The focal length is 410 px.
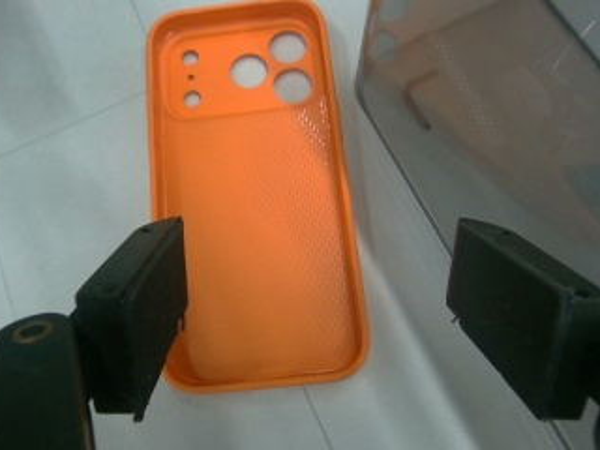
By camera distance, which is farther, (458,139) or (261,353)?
(261,353)

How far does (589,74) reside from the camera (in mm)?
66

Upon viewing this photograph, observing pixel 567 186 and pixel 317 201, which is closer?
pixel 567 186

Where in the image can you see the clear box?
(540, 120)

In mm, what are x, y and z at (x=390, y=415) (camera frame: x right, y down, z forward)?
(32, 68, 146)

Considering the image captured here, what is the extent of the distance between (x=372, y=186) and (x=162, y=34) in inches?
4.44

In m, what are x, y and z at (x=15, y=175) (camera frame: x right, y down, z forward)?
(-0.122, -0.021, 0.168)

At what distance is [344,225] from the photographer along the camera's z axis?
0.16m

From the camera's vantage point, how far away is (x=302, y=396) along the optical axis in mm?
148

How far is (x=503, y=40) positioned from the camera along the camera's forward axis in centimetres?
8.0

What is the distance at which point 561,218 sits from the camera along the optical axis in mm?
90

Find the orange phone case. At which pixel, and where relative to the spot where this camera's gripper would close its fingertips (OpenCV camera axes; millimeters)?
(259, 197), offset (-20, -17, 50)

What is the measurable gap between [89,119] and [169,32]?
0.171 ft

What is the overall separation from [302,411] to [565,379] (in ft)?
0.32

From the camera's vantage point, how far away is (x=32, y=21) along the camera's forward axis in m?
0.18

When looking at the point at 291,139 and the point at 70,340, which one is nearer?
the point at 70,340

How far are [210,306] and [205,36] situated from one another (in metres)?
0.12

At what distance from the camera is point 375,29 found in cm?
12.8

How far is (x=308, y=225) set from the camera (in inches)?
6.30
